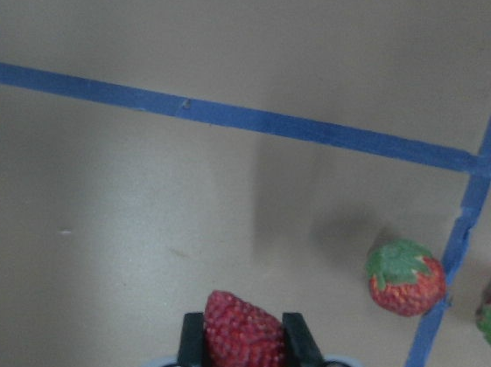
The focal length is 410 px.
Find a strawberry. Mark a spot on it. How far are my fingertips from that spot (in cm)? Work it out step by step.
Where the fingertips would meet: pixel (243, 339), depth ≈ 16.0 cm
Strawberry: pixel (406, 278), depth ≈ 16.5 cm
Forward = object depth - fingertip depth = 16.5 - 16.0 = 0.5 cm
Right of the fingertips ≈ 6.7 cm
Down from the fingertips ≈ -2.3 cm
Straight-line distance = √(forward² + right² + down²) = √(0.5² + 6.7² + (-2.3)²) = 7.1 cm
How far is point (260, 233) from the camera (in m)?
0.197
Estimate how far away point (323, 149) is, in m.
0.185
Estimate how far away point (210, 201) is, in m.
0.195
